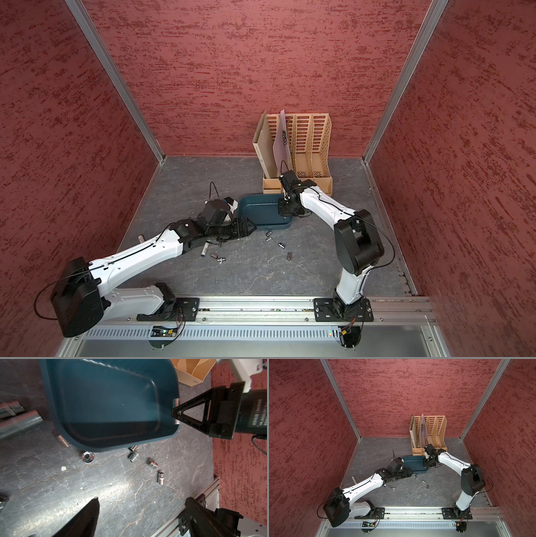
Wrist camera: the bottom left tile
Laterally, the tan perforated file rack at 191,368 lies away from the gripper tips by 15.4 centimetres right.
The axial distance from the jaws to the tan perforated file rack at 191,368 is 32.5 centimetres.
